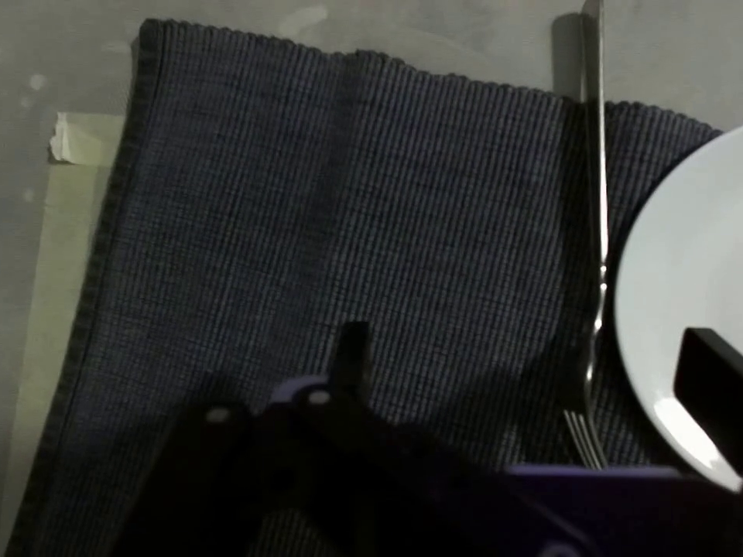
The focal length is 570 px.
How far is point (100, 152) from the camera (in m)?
0.250
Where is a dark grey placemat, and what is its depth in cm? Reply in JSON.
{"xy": [346, 186], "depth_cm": 22.6}
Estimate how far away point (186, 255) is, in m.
0.237
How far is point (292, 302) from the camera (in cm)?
23.0
